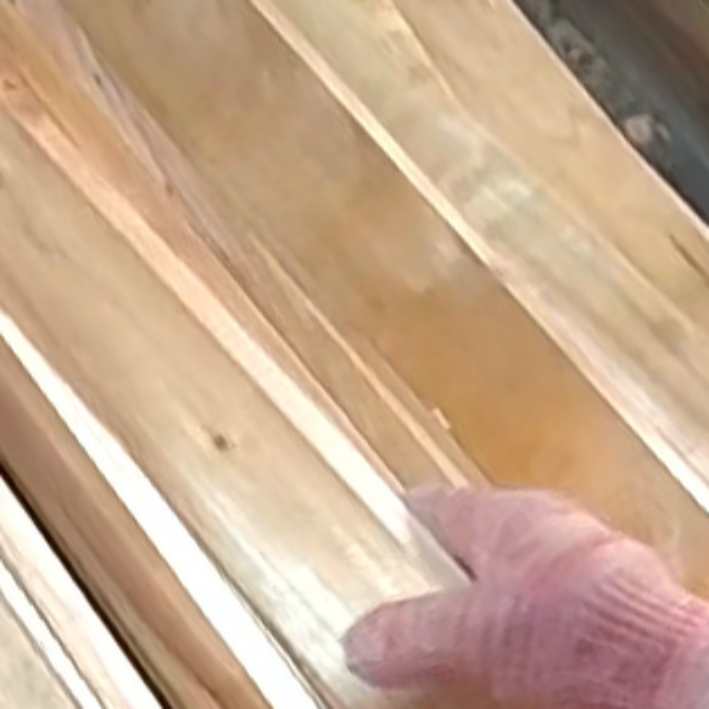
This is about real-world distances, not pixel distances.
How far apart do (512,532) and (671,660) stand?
0.233 feet

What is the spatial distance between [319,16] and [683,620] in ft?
1.149

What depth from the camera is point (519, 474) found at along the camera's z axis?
624 millimetres

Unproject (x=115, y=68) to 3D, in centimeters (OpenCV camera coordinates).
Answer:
(-11.6, -13.8, 64.6)

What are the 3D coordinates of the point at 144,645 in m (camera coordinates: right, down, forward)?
(-0.096, 0.133, 0.602)

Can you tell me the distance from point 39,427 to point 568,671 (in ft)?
0.907

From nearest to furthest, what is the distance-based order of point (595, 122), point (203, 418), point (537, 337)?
point (203, 418) < point (537, 337) < point (595, 122)

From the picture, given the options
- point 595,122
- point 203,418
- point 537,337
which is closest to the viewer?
point 203,418

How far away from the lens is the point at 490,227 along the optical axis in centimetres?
63.9

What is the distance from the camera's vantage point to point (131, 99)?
2.074 feet

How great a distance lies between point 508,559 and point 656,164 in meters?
0.409

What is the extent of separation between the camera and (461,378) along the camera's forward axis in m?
0.626

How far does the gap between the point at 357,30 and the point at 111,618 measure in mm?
301

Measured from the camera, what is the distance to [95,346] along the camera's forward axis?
0.530 metres

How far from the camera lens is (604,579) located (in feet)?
1.452

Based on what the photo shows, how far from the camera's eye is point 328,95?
619 mm

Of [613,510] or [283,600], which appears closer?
[283,600]

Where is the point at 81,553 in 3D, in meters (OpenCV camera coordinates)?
(-0.126, 0.092, 0.609)

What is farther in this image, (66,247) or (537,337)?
(537,337)

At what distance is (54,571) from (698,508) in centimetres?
28.6

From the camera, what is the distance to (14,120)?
524mm

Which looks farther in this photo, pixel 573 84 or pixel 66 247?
pixel 573 84

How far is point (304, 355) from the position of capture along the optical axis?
0.609 meters
